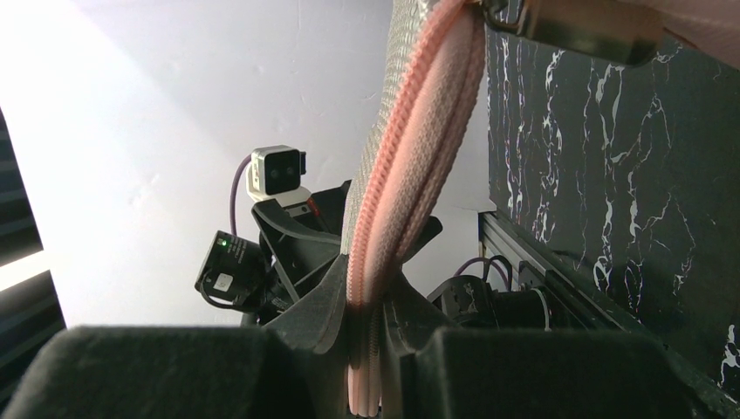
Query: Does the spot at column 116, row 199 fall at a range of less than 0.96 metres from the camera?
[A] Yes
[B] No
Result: A
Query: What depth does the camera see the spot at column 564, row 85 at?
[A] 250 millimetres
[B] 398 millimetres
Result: B
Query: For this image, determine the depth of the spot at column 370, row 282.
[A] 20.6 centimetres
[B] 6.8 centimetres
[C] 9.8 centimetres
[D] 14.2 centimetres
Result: C
